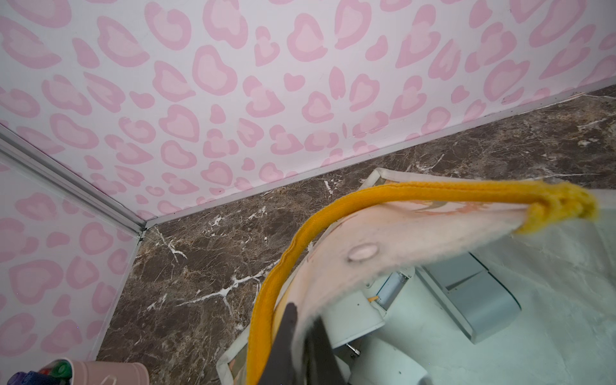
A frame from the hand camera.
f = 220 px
### More than 30cm between the camera and the spot at column 217, row 230?
yes

### More than 20cm between the camera and the spot at column 242, row 118?
yes

### More than 70cm between the camera and the spot at column 257, row 69?
no

### More than 20cm between the camera and the spot at column 242, row 208?
yes

### More than 70cm between the camera and the spot at column 482, row 175?
no

